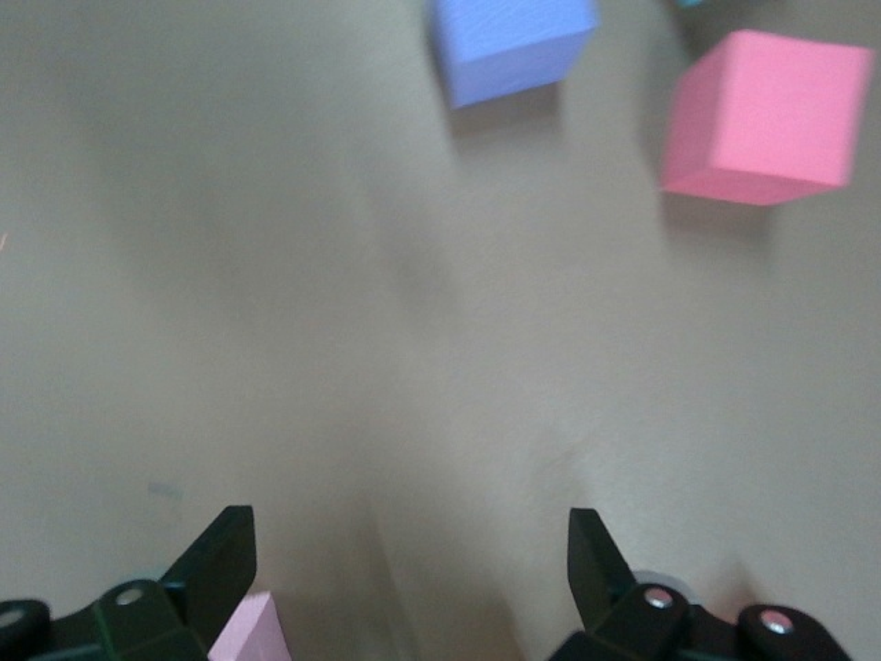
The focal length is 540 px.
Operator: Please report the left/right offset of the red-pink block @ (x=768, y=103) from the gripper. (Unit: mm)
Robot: 153 mm right
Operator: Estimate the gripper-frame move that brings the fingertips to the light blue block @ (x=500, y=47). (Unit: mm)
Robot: 34 mm right, 180 mm up and 80 mm forward
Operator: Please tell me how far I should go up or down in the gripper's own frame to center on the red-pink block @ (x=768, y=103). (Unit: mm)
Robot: 158 mm up
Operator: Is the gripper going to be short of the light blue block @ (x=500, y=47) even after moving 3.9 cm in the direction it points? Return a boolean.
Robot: True
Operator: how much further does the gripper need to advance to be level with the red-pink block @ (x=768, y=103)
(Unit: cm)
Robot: About 8.3 cm
